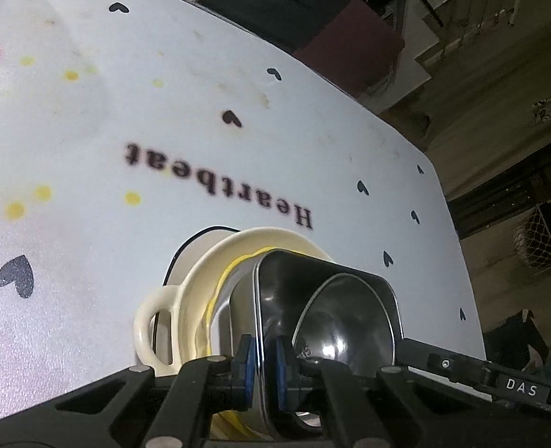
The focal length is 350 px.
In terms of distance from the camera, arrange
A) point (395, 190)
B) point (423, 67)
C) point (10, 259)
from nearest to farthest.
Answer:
point (10, 259), point (395, 190), point (423, 67)

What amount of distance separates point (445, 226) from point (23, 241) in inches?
29.39

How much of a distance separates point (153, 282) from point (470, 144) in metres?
2.911

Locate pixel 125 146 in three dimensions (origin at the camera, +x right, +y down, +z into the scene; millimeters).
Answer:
(-132, -72, 290)

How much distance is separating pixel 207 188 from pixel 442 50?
93.53 inches

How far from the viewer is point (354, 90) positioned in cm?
221.0

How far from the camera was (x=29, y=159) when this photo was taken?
225mm

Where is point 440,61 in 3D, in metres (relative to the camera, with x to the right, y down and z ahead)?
(1.162, -1.182, 2.125)

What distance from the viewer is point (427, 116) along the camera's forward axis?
9.338 ft

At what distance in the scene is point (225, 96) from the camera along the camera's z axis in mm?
414

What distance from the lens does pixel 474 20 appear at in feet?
5.835

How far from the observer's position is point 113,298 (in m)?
0.228

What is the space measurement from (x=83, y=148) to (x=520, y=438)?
1.043 ft

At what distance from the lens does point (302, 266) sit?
186 mm

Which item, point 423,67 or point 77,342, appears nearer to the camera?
point 77,342

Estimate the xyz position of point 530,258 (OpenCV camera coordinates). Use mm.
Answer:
(1418, 150, 1587)

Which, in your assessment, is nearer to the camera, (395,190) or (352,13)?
(395,190)

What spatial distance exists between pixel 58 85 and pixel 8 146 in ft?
0.284

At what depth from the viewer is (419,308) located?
496 mm

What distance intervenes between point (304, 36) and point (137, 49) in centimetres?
77.3

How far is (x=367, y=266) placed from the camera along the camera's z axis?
1.460 ft

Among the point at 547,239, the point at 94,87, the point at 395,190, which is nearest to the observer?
the point at 94,87

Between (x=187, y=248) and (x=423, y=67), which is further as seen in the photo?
(x=423, y=67)
